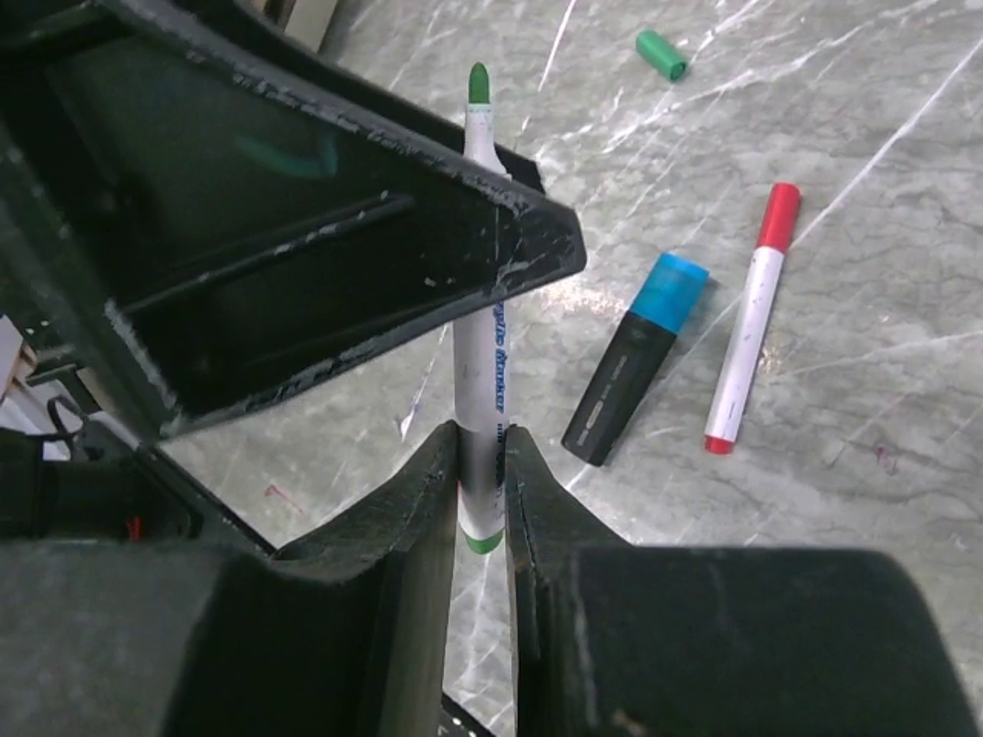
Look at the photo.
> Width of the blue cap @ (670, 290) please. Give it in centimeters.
approx. 2.5 centimeters
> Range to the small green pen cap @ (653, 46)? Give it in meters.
approx. 0.310 meters
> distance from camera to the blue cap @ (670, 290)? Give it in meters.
approx. 0.276 meters
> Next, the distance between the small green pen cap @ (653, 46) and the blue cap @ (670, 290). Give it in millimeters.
approx. 135 millimeters
